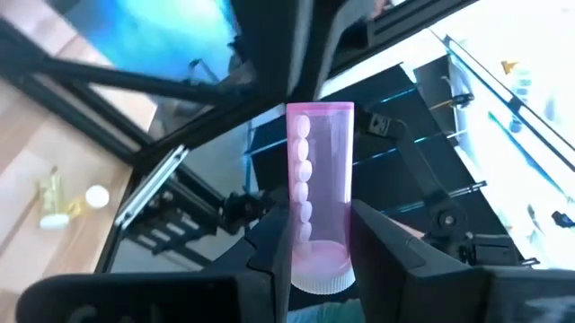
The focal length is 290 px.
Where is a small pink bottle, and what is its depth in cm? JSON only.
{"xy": [320, 120], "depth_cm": 9.2}
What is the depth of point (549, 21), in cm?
261.4
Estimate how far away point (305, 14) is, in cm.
9.5
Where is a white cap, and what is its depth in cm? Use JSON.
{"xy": [96, 196], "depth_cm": 35.8}
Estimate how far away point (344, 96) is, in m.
2.977
